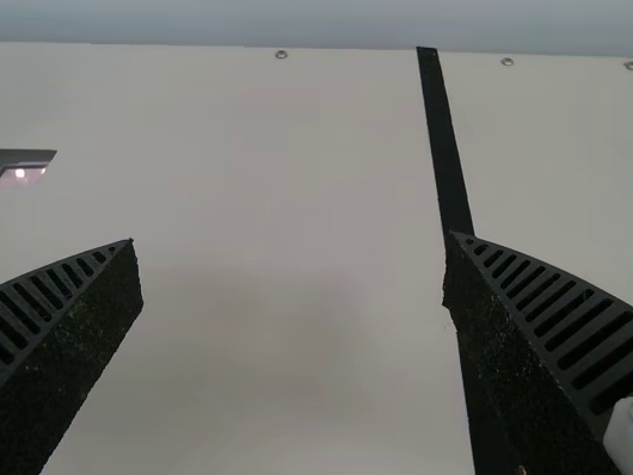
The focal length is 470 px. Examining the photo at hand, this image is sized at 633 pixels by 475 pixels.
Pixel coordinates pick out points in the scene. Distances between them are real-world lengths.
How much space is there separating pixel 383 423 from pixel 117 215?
26.2 cm

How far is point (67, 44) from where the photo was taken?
560 mm

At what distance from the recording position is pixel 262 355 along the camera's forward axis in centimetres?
30.1

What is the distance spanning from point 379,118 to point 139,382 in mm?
320

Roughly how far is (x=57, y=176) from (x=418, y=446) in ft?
1.200

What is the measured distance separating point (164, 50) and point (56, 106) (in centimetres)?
14.0

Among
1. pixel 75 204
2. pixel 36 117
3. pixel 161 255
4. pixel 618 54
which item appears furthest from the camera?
pixel 618 54

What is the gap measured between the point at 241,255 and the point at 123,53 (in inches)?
13.39

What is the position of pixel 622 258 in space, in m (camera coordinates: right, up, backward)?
(0.235, -0.016, -0.354)

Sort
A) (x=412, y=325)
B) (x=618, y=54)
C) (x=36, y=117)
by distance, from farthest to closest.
1. (x=618, y=54)
2. (x=36, y=117)
3. (x=412, y=325)

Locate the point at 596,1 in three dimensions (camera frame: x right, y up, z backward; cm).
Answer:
(32.8, 27.7, -55.2)

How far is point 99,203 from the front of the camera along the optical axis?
15.40 inches

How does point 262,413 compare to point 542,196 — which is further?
point 542,196

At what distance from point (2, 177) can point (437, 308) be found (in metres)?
0.385

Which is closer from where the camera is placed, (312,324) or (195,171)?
(312,324)

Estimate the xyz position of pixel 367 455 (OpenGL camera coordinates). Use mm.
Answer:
(29, -123, -260)

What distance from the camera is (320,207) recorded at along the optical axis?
0.387 m

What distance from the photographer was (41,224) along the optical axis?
0.376 meters

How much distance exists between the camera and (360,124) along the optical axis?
1.502ft

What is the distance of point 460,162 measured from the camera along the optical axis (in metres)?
0.423

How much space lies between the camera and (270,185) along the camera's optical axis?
1.328ft

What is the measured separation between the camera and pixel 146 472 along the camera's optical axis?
255mm

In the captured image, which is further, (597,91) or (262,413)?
(597,91)
